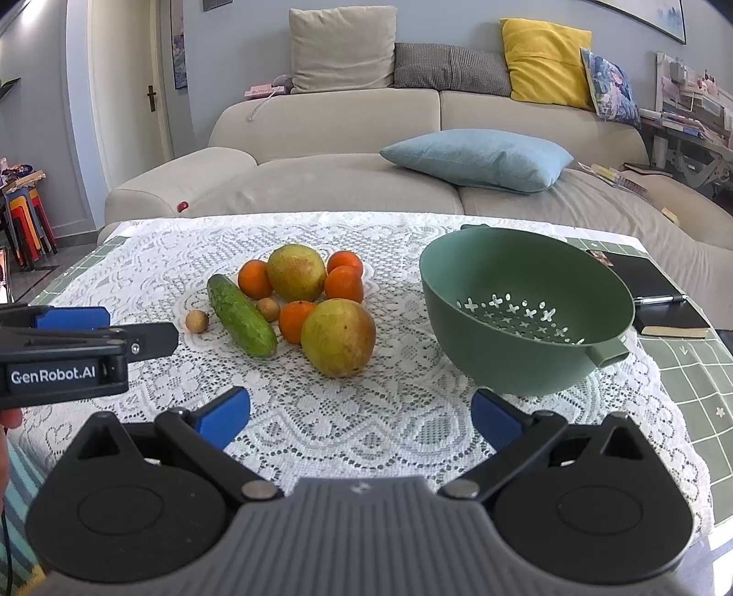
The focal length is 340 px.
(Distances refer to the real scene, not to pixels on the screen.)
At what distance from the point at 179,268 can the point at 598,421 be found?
57.3 centimetres

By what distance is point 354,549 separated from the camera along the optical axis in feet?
0.134

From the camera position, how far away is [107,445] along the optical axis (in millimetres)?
67

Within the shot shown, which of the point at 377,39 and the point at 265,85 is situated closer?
the point at 377,39

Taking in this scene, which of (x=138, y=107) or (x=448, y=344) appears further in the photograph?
(x=138, y=107)

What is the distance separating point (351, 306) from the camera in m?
0.281

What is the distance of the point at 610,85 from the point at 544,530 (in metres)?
1.648

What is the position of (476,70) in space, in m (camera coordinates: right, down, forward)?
(0.459, -0.956, 1.077)

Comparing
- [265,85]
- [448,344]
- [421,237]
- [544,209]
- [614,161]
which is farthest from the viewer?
[265,85]

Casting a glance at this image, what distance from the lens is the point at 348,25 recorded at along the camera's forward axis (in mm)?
1048

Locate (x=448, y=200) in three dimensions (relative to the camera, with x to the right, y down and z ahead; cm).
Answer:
(19.6, -24.6, 73.4)

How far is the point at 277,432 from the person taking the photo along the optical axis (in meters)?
0.245

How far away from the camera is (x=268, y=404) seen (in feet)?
0.883

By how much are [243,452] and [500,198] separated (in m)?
0.723

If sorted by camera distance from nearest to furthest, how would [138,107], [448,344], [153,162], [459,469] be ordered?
[459,469] → [448,344] → [138,107] → [153,162]

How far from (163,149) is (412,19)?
2.480 m

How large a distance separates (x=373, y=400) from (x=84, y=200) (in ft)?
8.474

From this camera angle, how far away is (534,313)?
0.348 m

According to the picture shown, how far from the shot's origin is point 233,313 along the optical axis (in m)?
0.316

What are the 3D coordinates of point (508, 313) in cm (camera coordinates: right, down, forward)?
(16.2, 0.5, 35.5)

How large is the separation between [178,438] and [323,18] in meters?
1.564

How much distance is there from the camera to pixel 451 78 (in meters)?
1.107
